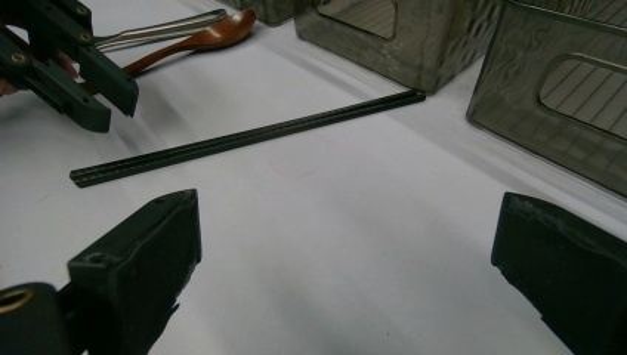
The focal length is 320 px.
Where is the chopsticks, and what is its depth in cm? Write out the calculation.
Location: (244, 139)
Edges: (73, 180), (425, 92)
Apparent size = sqrt((425 - 73)^2 + (180 - 92)^2) = 363 px
Physical size: about 24.6 cm
Distance = focal length * physical size / apparent size = 320 * 24.6 / 363 = 21.7 cm
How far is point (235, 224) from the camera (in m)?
0.18
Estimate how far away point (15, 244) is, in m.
0.18
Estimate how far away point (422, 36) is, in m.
0.21
